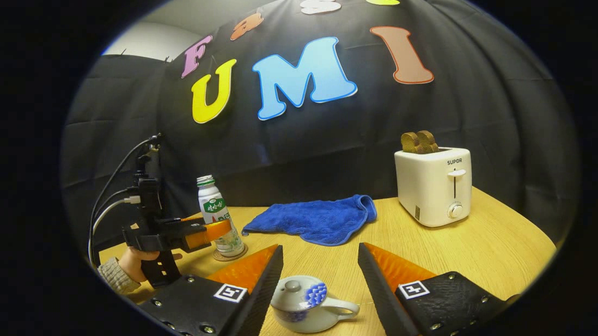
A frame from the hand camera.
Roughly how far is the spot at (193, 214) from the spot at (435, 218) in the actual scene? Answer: Around 39 inches
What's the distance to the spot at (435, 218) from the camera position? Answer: Around 9 inches
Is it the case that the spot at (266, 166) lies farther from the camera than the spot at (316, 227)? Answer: Yes
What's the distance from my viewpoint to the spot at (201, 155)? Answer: Around 29 inches
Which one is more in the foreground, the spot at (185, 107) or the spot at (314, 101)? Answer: The spot at (314, 101)
